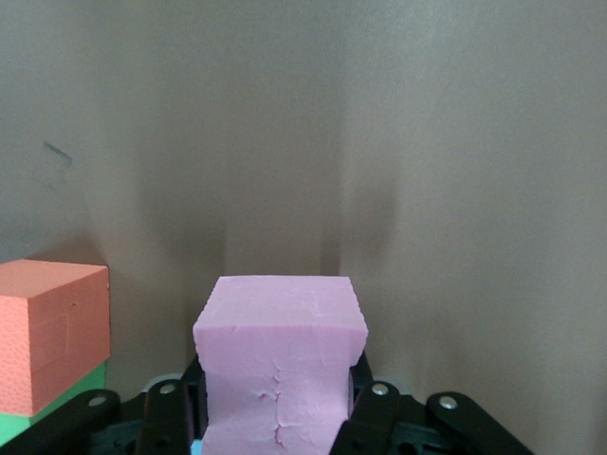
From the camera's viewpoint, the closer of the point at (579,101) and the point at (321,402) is the point at (321,402).
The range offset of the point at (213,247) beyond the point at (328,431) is three inches.
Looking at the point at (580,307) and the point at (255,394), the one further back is the point at (580,307).
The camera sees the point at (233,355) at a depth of five inches.
